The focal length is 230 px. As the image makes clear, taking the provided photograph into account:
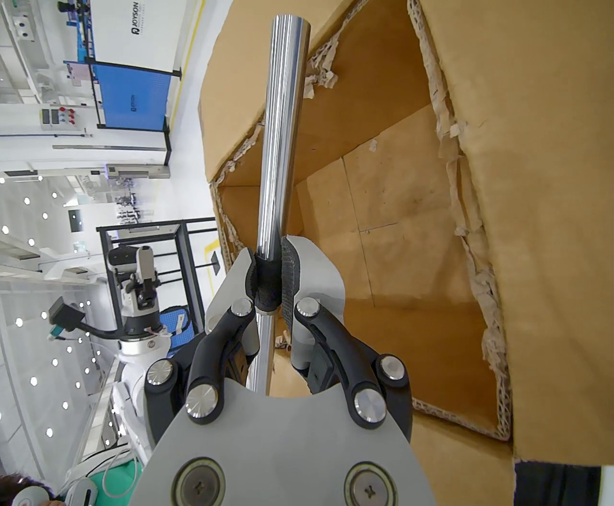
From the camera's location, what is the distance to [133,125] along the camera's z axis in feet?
12.403

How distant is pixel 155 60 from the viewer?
9.288 feet

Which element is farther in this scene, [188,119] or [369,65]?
[188,119]

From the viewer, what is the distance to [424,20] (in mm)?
94

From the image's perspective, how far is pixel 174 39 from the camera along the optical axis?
8.595ft

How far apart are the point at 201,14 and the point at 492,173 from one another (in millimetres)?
3371

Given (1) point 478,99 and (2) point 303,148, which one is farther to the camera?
(2) point 303,148

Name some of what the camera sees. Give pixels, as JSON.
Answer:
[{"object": "steel rod", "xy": [284, 120]}]

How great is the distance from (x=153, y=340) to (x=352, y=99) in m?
0.427

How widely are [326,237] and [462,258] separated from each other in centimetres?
19.7

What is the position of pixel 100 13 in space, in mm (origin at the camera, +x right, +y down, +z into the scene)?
(-1985, -2381, 2081)

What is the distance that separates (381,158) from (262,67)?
175 mm

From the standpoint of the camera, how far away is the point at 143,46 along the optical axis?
102.14 inches

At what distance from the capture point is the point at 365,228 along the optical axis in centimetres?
32.1

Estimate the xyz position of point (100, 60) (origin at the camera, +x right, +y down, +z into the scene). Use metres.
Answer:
(-2.364, -2.251, 2.587)

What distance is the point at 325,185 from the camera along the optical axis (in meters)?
0.366

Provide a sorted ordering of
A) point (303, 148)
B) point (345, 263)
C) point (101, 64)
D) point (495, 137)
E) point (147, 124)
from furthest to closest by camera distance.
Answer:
point (147, 124)
point (101, 64)
point (345, 263)
point (303, 148)
point (495, 137)

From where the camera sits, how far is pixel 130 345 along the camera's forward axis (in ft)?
1.144
